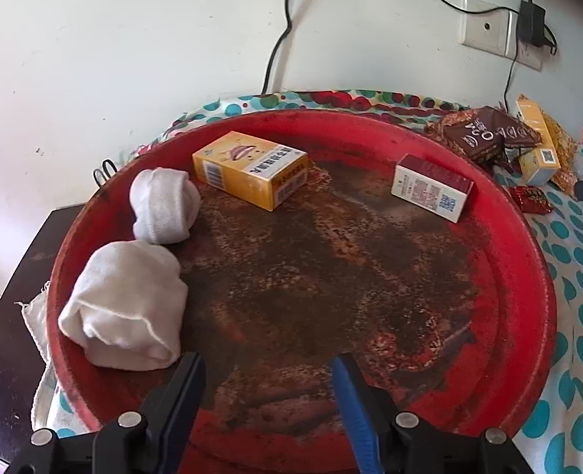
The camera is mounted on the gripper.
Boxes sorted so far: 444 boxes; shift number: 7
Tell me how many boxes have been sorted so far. 444 boxes
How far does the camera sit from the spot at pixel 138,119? 17.2 inches.
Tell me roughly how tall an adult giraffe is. An adult giraffe is roughly 4.5 to 5.5 metres tall.
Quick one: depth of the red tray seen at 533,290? 5.8 inches.
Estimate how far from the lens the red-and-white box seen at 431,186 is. 8.9 inches.
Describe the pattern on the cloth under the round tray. It has colourful dots, many of them teal or blue, on a pale background.
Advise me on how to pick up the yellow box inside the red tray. Grip it lightly by two opposite sides so that it doesn't get crushed.
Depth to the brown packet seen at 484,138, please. 10.4 inches.
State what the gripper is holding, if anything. Nothing; it's empty.
